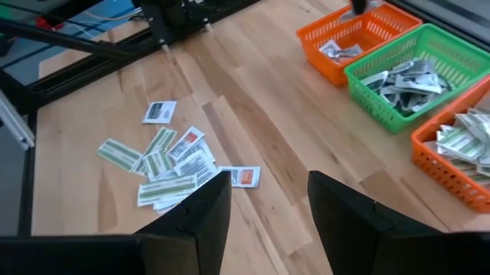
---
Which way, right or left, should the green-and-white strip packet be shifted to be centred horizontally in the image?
right
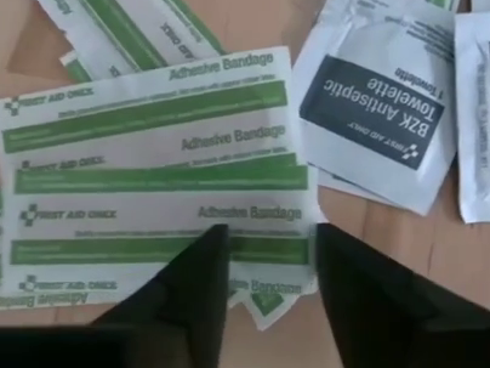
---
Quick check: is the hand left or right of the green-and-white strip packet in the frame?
right
